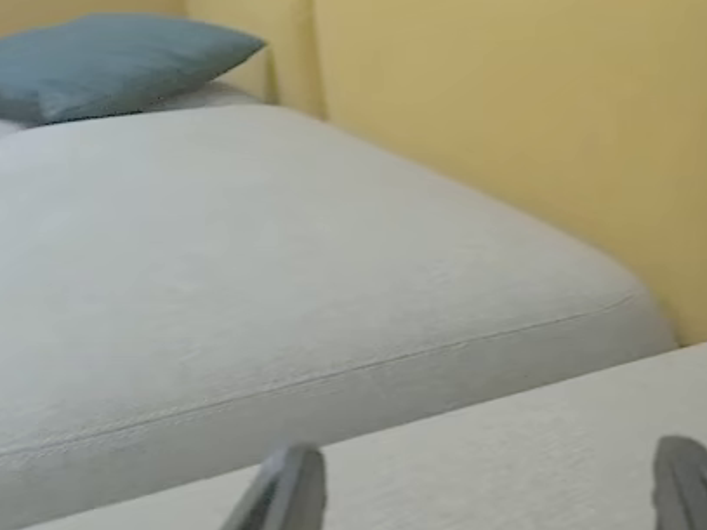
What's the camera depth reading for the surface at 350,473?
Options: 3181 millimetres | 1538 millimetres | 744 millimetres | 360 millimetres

360 millimetres

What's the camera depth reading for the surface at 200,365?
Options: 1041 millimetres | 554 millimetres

554 millimetres

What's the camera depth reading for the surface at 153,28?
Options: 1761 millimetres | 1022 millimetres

1761 millimetres

